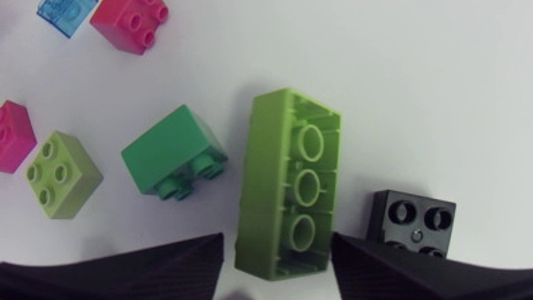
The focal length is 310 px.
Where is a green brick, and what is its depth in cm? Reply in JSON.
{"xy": [295, 127], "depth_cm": 13.0}
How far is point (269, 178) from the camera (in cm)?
12.3
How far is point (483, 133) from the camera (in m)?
0.130
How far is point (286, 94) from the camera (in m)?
0.125
